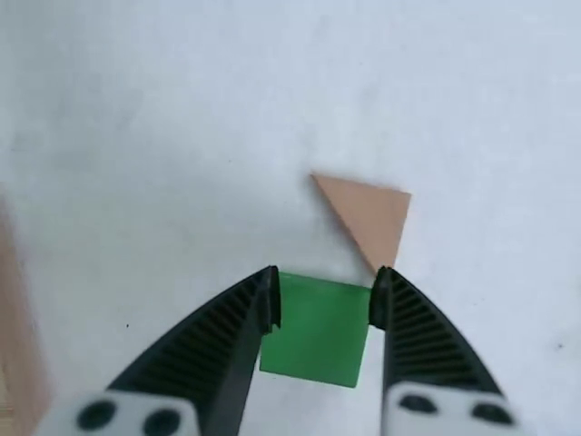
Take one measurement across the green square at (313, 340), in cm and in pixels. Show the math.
True size ≈ 3.8 cm
Endpoints: (306, 380), (325, 280)
Size in pixels = sqrt((325 - 306)^2 + (380 - 280)^2) = 102 px
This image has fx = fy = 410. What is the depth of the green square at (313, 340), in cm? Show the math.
Depth = focal length * true size / size in pixels = 410 * 3.8 / 102 = 15.3 cm
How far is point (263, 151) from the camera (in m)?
0.141
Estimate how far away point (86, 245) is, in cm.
14.9
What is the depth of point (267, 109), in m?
0.138
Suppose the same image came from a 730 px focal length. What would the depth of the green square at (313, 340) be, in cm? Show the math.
Depth = focal length * true size / size in pixels = 730 * 3.8 / 102 = 27.2 cm
